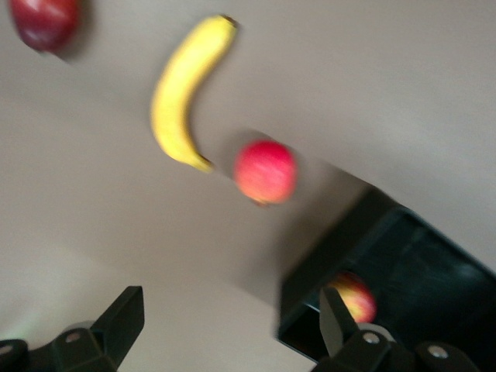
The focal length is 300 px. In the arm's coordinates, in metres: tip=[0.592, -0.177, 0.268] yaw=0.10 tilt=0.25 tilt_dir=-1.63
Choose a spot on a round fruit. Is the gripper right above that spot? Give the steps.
Round fruit: pixel (266, 172)
Where the gripper would land: (248, 184)
Error right in the image: about 0.022 m
Error up in the image: about 0.017 m
Image right, in the arm's axes = (cos(yaw), sin(yaw)) = (cos(0.10), sin(0.10)) = (0.995, 0.100)
Image up, in the arm's axes = (-sin(yaw), cos(yaw)) = (-0.100, 0.995)
Move = error right * image right + error up * image up = 0.022 * (0.995, 0.100) + 0.017 * (-0.100, 0.995) = (0.020, 0.019) m
Goal = tip + move = (0.592, -0.177) + (0.020, 0.019) = (0.612, -0.158) m
Distance to move = sqrt(0.020^2 + 0.019^2) = 0.028 m
Lined up (within 0.02 m)? 0.028 >= 0.02, so no
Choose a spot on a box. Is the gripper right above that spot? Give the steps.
Box: pixel (434, 263)
Where the gripper would land: (248, 184)
Error right in the image: about 0.279 m
Error up in the image: about -0.150 m
Image right, in the arm's axes = (cos(yaw), sin(yaw)) = (cos(0.10), sin(0.10)) = (0.995, 0.100)
Image up, in the arm's axes = (-sin(yaw), cos(yaw)) = (-0.100, 0.995)
Move = error right * image right + error up * image up = 0.279 * (0.995, 0.100) + (-0.150) * (-0.100, 0.995) = (0.293, -0.121) m
Goal = tip + move = (0.592, -0.177) + (0.293, -0.121) = (0.885, -0.298) m
Distance to move = sqrt(0.293^2 + (-0.121)^2) = 0.317 m
Lined up (within 0.02 m)? 0.317 >= 0.02, so no
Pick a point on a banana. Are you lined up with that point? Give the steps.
Banana: pixel (182, 94)
Where the gripper would land: (248, 184)
Error right in the image: about -0.077 m
Error up in the image: about 0.105 m
Image right, in the arm's axes = (cos(yaw), sin(yaw)) = (cos(0.10), sin(0.10)) = (0.995, 0.100)
Image up, in the arm's axes = (-sin(yaw), cos(yaw)) = (-0.100, 0.995)
Move = error right * image right + error up * image up = -0.077 * (0.995, 0.100) + 0.105 * (-0.100, 0.995) = (-0.087, 0.097) m
Goal = tip + move = (0.592, -0.177) + (-0.087, 0.097) = (0.505, -0.080) m
Distance to move = sqrt((-0.087)^2 + 0.097^2) = 0.130 m
Lined up (within 0.02 m)? 0.130 >= 0.02, so no
